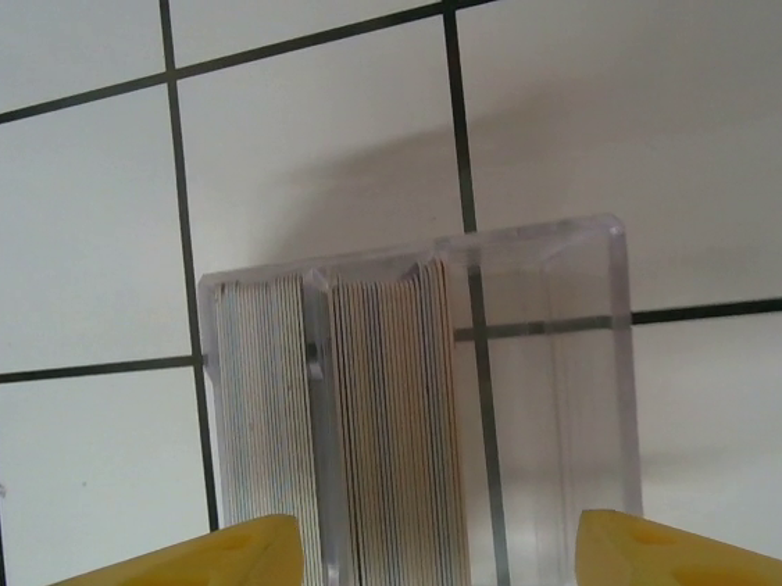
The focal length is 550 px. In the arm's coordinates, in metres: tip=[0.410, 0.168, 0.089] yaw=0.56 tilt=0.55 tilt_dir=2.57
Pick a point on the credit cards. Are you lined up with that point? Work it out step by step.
Credit cards: pixel (388, 460)
Going straight down, the gripper lands at: (454, 520)
Gap right in the image ~ -0.012 m
Gap up in the image ~ 0.011 m
Image right, in the arm's axes = (cos(yaw), sin(yaw)) = (cos(0.56), sin(0.56)) = (0.847, 0.531)
Image up, in the arm's axes = (-sin(yaw), cos(yaw)) = (-0.531, 0.847)
Move = gap right * image right + gap up * image up = -0.012 * (0.847, 0.531) + 0.011 * (-0.531, 0.847) = (-0.016, 0.003) m
Goal = tip + move = (0.410, 0.168) + (-0.016, 0.003) = (0.394, 0.171) m
Distance to move = sqrt((-0.016)**2 + 0.003**2) = 0.016 m
Lined up (within 0.02 m)? 0.016 < 0.02, so yes
